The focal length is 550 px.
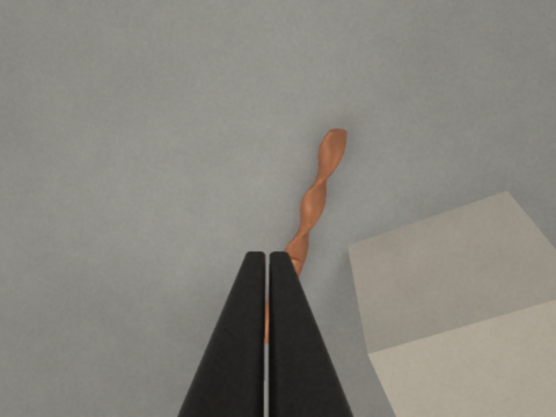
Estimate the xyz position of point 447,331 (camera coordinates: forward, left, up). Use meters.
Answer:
(0.124, -0.037, -0.027)

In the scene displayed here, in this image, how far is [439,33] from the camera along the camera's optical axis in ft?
0.46

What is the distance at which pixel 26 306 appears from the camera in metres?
0.18

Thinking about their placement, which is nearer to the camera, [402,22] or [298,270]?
[402,22]

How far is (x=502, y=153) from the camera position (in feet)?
0.51

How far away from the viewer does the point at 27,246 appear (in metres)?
0.17

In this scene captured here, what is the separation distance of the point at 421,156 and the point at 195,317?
89 millimetres

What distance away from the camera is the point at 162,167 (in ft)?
0.52

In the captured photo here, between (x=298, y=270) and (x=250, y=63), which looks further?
(x=298, y=270)

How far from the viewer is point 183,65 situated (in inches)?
5.72

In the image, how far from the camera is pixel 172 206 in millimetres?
165

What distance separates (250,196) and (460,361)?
7.2 cm

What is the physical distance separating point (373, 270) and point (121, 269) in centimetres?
8.0

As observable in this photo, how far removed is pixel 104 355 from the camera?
19.2 cm

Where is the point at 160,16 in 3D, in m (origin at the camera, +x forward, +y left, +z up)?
(0.140, 0.030, 0.049)

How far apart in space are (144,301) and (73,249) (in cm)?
2.9
